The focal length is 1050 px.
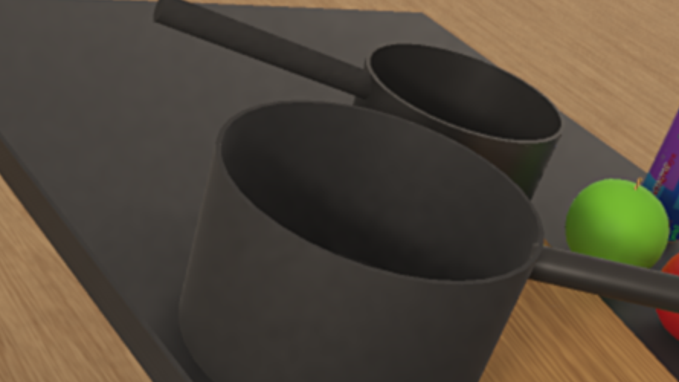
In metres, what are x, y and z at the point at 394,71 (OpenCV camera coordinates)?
(0.048, -0.103, 0.909)

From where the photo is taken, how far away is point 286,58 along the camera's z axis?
784 mm

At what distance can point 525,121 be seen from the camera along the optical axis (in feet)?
2.975

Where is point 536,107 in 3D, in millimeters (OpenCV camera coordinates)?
(169, -72, 896)

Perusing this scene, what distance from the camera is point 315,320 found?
55.1 centimetres

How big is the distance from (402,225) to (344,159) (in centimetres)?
6.2

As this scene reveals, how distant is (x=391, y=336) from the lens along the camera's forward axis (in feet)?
1.811

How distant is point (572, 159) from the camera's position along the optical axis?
104.0cm

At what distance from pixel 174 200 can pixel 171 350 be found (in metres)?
0.168

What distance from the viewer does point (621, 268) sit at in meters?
0.592

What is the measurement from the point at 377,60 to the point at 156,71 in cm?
19.9

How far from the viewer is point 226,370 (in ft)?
1.948

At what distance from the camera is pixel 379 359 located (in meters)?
0.560
